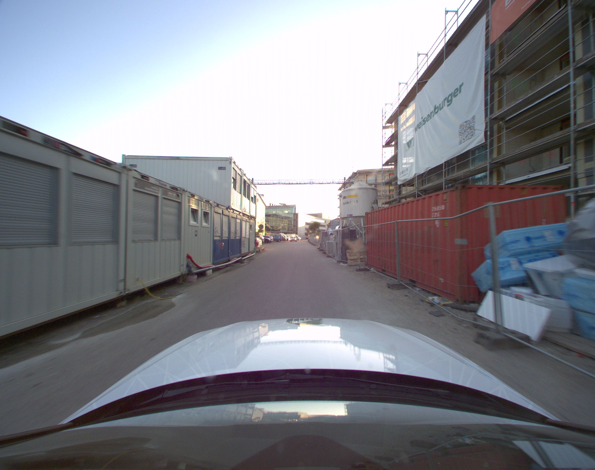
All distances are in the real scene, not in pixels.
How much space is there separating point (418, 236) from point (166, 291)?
295 inches

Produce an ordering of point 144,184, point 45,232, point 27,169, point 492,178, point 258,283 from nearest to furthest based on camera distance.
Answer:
point 27,169 < point 45,232 < point 144,184 < point 258,283 < point 492,178

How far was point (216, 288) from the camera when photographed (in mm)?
7062

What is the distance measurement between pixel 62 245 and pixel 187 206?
409 centimetres

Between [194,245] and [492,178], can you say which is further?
[492,178]

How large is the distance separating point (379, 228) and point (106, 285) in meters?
8.54

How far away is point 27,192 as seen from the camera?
3.14 metres

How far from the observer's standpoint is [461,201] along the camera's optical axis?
4.77 m

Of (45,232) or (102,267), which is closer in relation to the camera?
(45,232)

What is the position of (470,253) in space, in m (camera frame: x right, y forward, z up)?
(3.45, 4.56, -0.39)

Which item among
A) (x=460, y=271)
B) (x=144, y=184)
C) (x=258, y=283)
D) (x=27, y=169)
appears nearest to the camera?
(x=27, y=169)

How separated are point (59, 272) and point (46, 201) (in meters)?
1.11

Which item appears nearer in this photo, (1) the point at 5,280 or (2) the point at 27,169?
(1) the point at 5,280

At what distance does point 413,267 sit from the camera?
255 inches

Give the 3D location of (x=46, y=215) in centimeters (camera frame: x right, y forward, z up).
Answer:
(-390, 339, 27)

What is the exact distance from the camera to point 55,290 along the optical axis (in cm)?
349

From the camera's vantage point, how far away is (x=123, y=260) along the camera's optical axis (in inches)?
190

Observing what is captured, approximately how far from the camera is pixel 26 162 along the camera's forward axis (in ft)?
10.1

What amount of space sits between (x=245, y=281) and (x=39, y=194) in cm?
576

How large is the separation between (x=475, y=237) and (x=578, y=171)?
24.4ft

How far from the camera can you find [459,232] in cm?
484

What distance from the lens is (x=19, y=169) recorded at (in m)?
3.03

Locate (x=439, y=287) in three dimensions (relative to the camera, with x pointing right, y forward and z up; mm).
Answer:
(3413, 5510, -1316)
